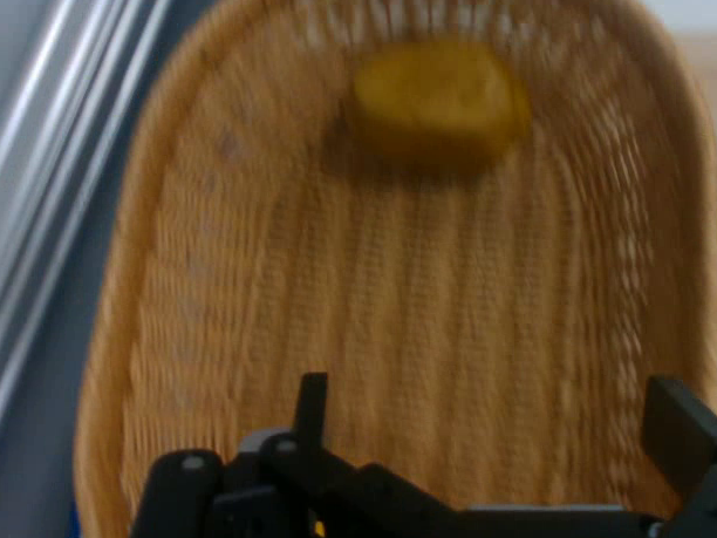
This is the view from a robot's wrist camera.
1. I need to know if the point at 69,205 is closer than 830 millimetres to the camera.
yes
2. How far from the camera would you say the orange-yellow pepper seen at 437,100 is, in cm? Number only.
34.3
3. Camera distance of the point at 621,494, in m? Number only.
0.323
